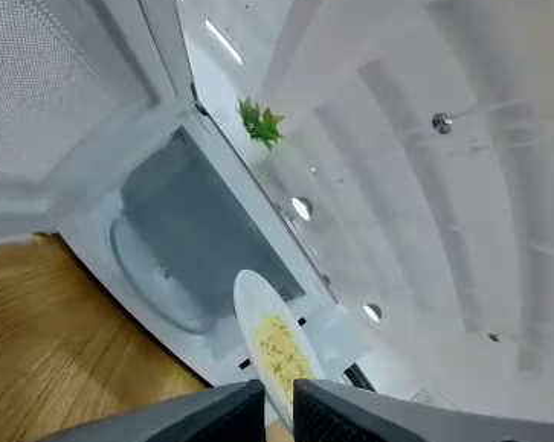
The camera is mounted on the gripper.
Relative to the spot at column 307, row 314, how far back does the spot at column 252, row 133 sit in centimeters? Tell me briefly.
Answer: About 6.0 cm.
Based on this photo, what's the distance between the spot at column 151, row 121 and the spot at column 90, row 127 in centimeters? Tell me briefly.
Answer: 6.5 cm or so.
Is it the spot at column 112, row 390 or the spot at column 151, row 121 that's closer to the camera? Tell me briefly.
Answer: The spot at column 112, row 390.
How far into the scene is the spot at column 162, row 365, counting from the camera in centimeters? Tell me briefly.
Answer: Maybe 25.6 cm.
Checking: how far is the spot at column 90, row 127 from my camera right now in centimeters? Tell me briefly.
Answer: About 17.1 cm from the camera.
